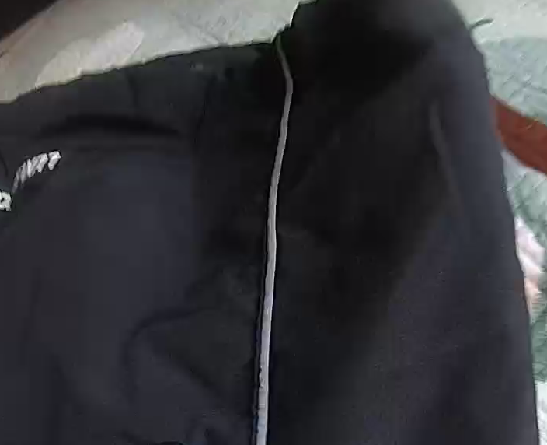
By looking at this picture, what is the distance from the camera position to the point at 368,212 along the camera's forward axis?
16.1 cm

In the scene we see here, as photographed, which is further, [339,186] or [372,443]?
[339,186]

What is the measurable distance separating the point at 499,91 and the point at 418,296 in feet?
0.477

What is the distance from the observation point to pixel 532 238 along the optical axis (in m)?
0.184

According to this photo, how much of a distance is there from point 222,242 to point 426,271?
8.1 cm

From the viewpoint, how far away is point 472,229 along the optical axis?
0.468 feet

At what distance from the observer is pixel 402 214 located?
152 mm

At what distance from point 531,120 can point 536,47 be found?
0.179ft

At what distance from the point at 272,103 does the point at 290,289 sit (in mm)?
96

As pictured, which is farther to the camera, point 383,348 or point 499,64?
point 499,64

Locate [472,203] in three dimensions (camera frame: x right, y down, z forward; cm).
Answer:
(6.4, -0.8, 14.6)

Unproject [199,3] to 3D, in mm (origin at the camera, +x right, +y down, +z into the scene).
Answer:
(-75, -192, 387)

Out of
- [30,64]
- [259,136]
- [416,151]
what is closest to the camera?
[416,151]

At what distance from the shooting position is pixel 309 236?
17.1 centimetres

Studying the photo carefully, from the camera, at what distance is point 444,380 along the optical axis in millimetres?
125

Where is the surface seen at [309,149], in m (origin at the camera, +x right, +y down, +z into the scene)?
(0.014, -0.029, 0.192)

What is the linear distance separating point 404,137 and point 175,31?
0.279 m

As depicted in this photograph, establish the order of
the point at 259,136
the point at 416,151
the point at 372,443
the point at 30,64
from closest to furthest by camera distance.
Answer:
1. the point at 372,443
2. the point at 416,151
3. the point at 259,136
4. the point at 30,64

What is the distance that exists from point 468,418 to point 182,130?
0.175 metres

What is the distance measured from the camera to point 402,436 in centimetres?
12.2

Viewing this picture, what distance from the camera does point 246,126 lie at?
0.217 metres

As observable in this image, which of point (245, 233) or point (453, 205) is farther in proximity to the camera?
point (245, 233)

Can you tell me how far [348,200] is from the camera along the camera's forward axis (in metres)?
0.169
